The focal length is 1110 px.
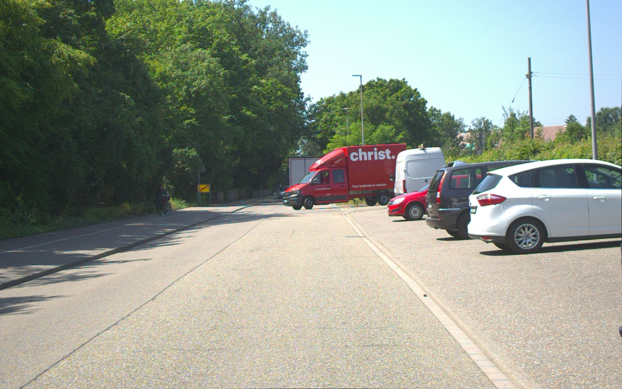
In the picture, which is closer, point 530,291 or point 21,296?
point 530,291

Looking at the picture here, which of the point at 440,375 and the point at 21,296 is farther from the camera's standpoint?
the point at 21,296

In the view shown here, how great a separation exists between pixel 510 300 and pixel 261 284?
13.7 ft

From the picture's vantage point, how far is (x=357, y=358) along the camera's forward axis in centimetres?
922

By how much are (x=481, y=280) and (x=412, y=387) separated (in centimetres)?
745

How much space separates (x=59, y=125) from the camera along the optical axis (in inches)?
1719

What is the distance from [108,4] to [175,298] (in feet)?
145

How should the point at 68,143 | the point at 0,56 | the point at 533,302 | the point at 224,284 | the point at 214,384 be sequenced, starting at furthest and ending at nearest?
the point at 68,143
the point at 0,56
the point at 224,284
the point at 533,302
the point at 214,384

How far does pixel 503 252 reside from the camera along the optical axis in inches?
795

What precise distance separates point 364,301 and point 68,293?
4.96m

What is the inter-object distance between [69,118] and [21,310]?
28.3 m

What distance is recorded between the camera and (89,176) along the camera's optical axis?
2020 inches

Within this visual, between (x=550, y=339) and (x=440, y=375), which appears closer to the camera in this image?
(x=440, y=375)

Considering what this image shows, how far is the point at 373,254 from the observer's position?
22.4 meters

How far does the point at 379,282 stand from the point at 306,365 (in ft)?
22.9

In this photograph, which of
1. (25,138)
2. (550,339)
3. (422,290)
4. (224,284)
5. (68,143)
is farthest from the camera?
(68,143)

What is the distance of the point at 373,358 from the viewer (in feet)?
30.3

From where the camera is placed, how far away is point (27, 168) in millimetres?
40659

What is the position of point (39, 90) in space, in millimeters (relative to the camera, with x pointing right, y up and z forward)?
(-8584, 3145, 35315)

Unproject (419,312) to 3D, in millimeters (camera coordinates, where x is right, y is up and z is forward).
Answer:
(1219, -1344, 12304)

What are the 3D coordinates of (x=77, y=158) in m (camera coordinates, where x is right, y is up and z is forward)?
(-9.74, 1.33, 46.71)

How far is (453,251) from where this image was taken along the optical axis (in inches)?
844

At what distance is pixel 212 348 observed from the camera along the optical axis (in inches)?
390
